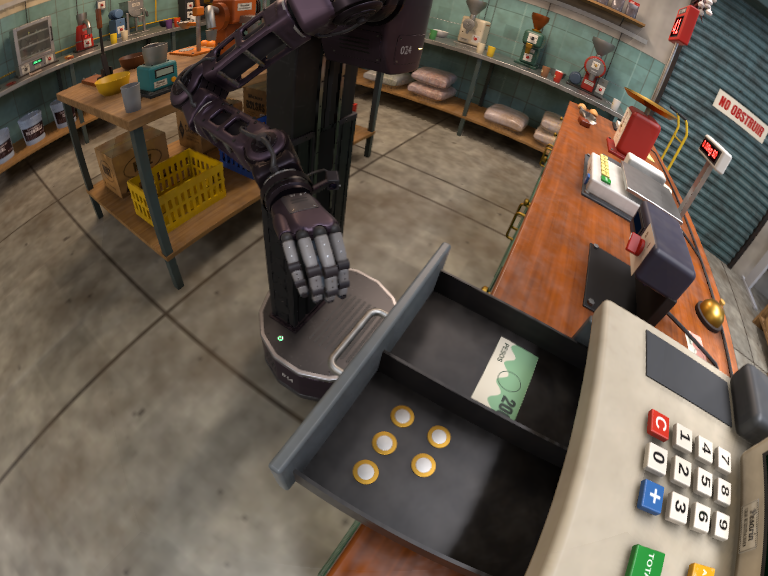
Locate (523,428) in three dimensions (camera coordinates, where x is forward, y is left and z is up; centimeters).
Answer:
(36.2, -15.6, -15.7)

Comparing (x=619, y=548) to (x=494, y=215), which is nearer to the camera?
(x=619, y=548)

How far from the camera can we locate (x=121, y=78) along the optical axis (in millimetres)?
1029

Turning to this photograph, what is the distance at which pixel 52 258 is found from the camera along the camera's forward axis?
1.484 metres

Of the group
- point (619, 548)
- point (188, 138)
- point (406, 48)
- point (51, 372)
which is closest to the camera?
point (619, 548)

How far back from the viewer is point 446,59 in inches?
132.29

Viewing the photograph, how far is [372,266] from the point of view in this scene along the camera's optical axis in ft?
6.002

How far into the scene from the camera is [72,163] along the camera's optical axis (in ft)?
7.087

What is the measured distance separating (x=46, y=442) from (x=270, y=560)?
1.015 m

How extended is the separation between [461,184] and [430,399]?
240.3 centimetres

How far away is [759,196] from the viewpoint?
2.210m

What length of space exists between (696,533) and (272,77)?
97.9cm

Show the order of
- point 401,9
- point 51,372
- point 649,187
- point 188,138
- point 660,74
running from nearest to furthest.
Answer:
point 401,9, point 649,187, point 51,372, point 188,138, point 660,74

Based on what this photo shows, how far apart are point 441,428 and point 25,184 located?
3.652 m

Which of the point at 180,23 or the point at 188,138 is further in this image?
the point at 188,138

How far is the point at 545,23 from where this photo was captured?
7.900ft

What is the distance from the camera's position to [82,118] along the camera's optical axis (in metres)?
2.222

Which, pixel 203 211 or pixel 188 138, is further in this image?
pixel 188 138

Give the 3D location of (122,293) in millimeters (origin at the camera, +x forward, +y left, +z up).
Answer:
(1443, 1280, -27)

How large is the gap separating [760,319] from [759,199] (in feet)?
4.224

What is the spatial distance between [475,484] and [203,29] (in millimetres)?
5182

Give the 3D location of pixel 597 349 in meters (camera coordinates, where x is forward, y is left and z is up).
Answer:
(0.362, -0.247, -0.071)

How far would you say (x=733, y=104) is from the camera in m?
1.937
